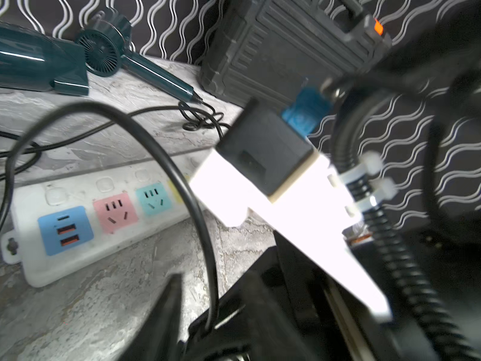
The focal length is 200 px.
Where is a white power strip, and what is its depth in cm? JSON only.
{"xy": [33, 263], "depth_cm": 15.3}
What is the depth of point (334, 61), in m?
0.457
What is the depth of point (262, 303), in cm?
7.2
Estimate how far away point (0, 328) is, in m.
0.147
